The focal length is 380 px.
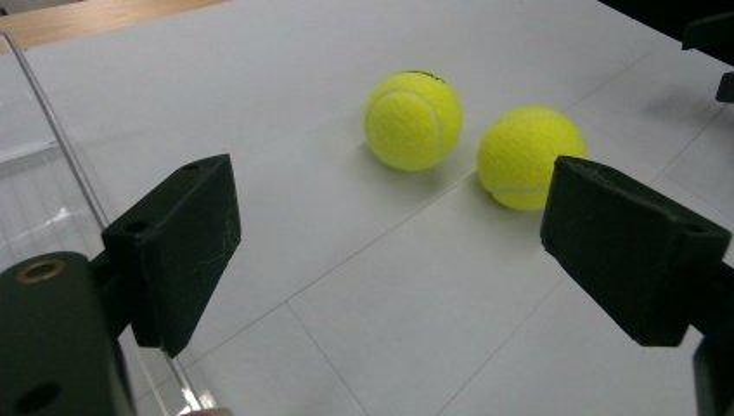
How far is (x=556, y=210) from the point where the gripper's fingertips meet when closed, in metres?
0.045

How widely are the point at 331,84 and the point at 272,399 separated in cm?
24.3

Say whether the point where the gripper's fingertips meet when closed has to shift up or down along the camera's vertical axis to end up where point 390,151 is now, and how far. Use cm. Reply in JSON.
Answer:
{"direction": "up", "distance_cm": 3.1}

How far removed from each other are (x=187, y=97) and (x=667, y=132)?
42.1 cm

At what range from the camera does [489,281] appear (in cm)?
22.7

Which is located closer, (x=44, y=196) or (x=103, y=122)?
(x=44, y=196)

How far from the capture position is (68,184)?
232mm

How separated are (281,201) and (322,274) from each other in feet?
0.191

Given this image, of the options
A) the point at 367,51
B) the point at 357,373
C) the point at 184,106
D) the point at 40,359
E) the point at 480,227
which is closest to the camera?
the point at 40,359

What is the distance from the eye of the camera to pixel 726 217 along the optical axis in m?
0.288

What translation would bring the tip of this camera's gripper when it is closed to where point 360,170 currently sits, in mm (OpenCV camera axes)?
(-9, -22, 159)

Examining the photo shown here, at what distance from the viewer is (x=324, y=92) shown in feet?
1.019

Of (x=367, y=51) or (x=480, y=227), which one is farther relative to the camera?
(x=367, y=51)

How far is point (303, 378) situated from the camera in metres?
0.182

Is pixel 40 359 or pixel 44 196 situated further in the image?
pixel 44 196

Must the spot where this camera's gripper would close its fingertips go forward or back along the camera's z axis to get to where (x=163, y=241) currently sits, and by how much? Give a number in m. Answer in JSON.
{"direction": "back", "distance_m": 0.040}

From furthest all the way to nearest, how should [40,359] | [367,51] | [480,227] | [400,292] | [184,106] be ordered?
[367,51], [184,106], [480,227], [400,292], [40,359]

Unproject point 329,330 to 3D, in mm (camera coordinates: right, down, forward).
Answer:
(-20, 64, 197)

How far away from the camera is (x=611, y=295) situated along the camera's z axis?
0.260 ft

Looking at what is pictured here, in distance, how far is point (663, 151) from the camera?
1.073 ft

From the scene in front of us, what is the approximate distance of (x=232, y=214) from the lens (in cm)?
9.7

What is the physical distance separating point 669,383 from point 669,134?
0.243 meters

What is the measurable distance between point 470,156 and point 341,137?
0.099 m

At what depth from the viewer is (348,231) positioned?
0.236 metres

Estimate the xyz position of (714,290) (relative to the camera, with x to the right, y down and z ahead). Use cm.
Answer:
(6.0, 1.4, 6.5)

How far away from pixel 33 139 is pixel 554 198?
314 millimetres

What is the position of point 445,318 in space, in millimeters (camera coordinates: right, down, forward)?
(44, 61, 210)
